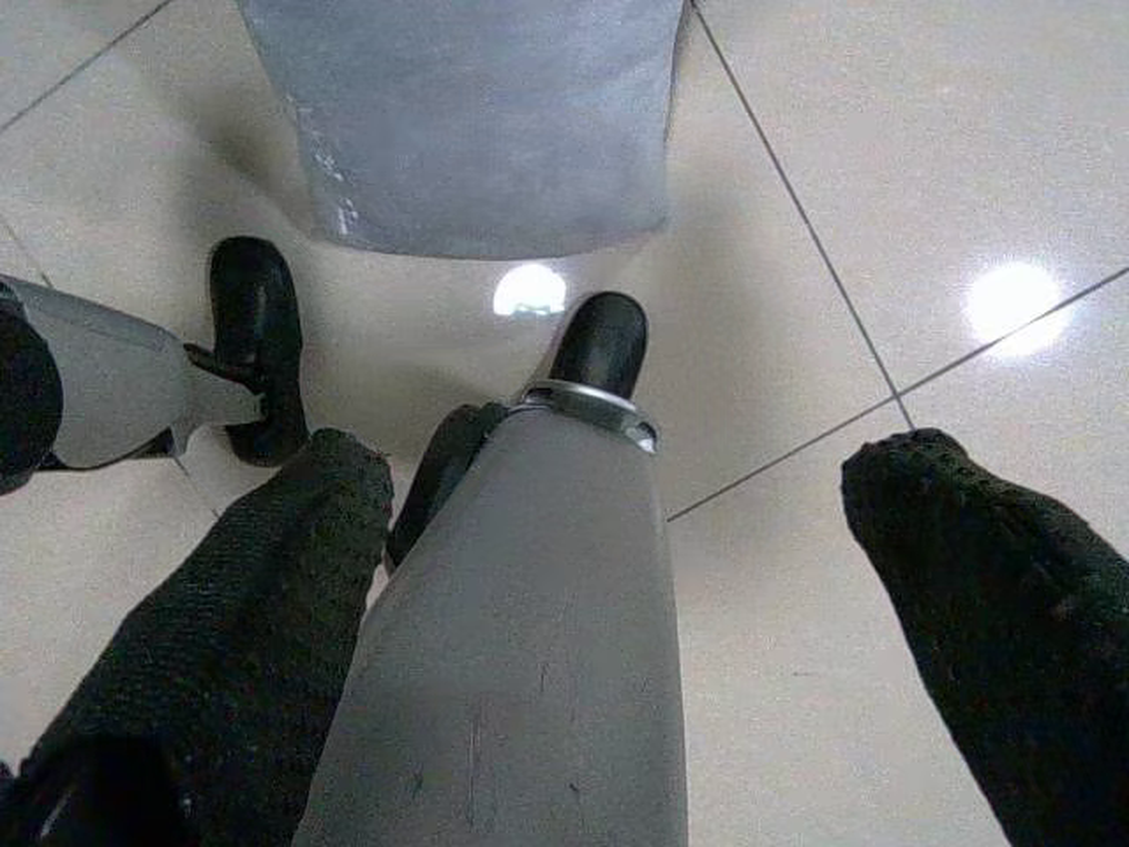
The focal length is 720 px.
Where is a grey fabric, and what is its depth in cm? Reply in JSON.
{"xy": [487, 127], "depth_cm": 38.6}
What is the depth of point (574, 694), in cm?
12.6
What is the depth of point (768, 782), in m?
0.662
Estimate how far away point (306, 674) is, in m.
0.074
